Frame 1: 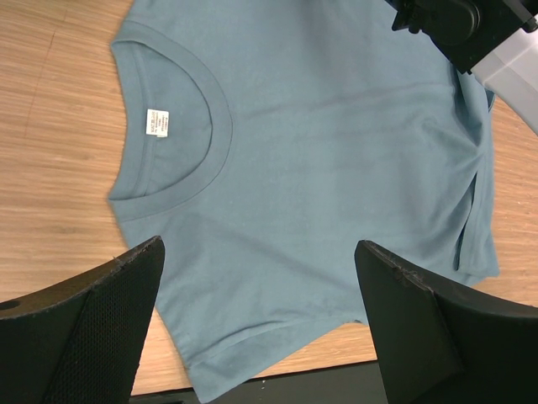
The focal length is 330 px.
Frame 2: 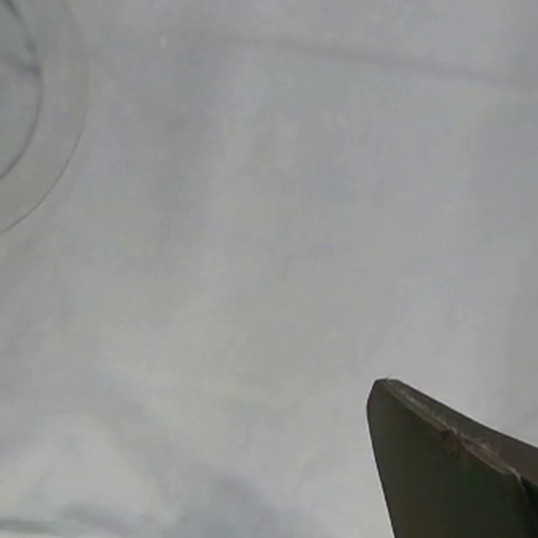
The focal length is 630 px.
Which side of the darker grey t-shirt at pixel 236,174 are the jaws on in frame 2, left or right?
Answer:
left
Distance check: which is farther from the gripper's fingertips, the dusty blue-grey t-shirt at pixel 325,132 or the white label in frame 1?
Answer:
dusty blue-grey t-shirt
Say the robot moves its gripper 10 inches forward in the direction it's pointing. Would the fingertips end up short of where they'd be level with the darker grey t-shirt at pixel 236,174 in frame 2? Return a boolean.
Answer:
False
